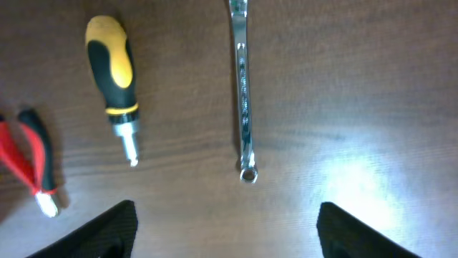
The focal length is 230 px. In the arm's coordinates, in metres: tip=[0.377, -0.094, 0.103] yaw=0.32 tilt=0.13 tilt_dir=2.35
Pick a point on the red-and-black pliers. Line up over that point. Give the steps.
Red-and-black pliers: at (36, 175)
Going straight down, the gripper lands at: (235, 130)
Gap right in the image ≈ -0.190 m
Gap up in the image ≈ -0.049 m
Image right, in the arm's axes = (cos(yaw), sin(yaw)) = (cos(0.32), sin(0.32)) = (0.949, 0.315)
Image up, in the arm's axes = (-sin(yaw), cos(yaw)) = (-0.315, 0.949)
Move = gap right · image right + gap up · image up = -0.190 · (0.949, 0.315) + (-0.049) · (-0.315, 0.949) = (-0.165, -0.106) m
Target = tip + move = (0.377, -0.094) + (-0.165, -0.106) = (0.212, -0.200) m
Length of the move = √((-0.165)² + (-0.106)²) = 0.196 m
Lined up before the move (within 0.02 m)? 0.196 ≥ 0.02, so no
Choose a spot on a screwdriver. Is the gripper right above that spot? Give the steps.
Screwdriver: at (107, 42)
Going straight down, the gripper lands at: (235, 130)
Gap right in the image ≈ -0.086 m
Gap up in the image ≈ 0.070 m
Image right, in the arm's axes = (cos(yaw), sin(yaw)) = (cos(0.32), sin(0.32)) = (0.949, 0.315)
Image up, in the arm's axes = (-sin(yaw), cos(yaw)) = (-0.315, 0.949)
Move = gap right · image right + gap up · image up = -0.086 · (0.949, 0.315) + 0.070 · (-0.315, 0.949) = (-0.104, 0.039) m
Target = tip + move = (0.377, -0.094) + (-0.104, 0.039) = (0.273, -0.055) m
Length of the move = √((-0.104)² + 0.039²) = 0.111 m
Lined up (within 0.02 m)? 0.111 ≥ 0.02, so no
